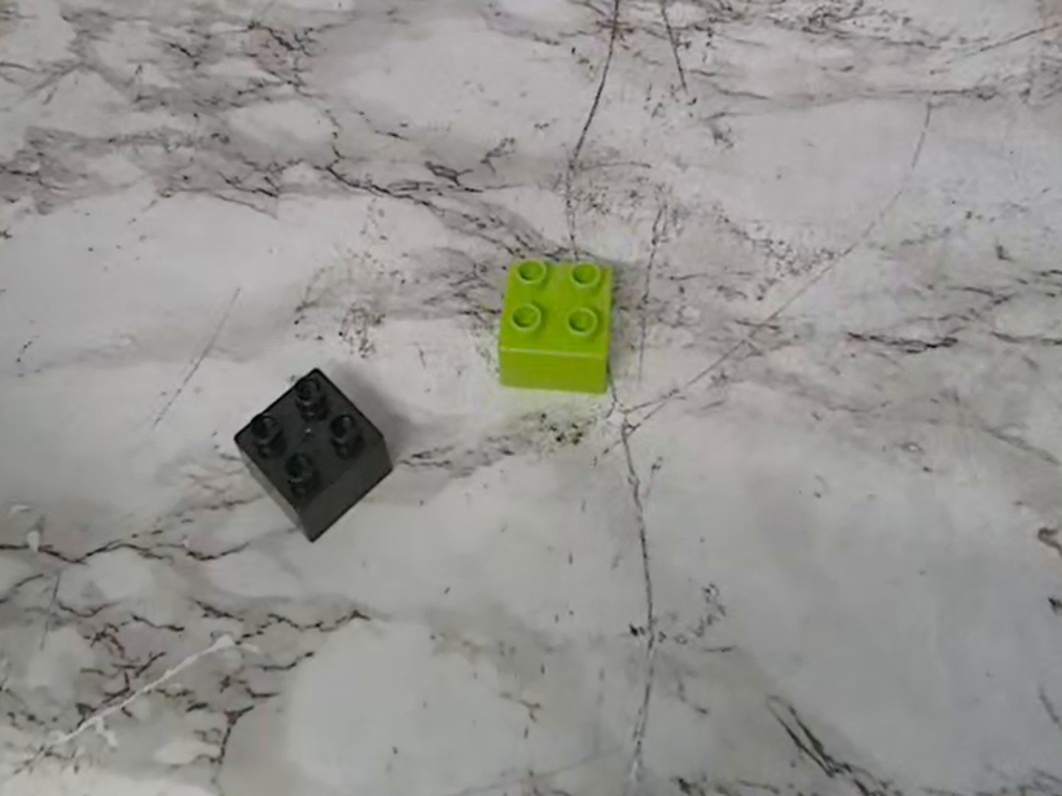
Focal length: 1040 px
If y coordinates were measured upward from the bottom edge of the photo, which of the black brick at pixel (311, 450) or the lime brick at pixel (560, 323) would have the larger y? the lime brick
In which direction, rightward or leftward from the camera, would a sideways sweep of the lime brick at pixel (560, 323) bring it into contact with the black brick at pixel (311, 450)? leftward
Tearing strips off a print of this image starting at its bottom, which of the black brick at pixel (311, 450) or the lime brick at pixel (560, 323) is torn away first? the black brick
